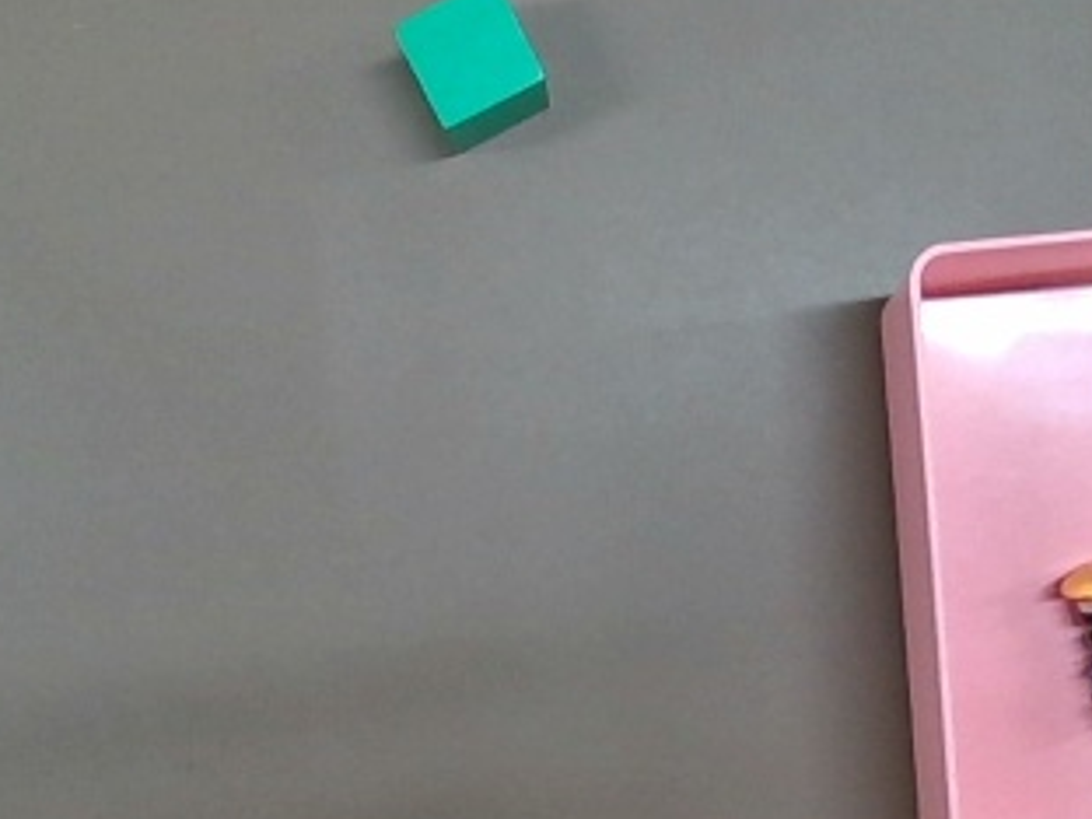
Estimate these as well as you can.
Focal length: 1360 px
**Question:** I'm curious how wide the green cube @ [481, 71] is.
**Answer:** 1.9 inches

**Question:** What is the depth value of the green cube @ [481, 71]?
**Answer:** 22.3 inches

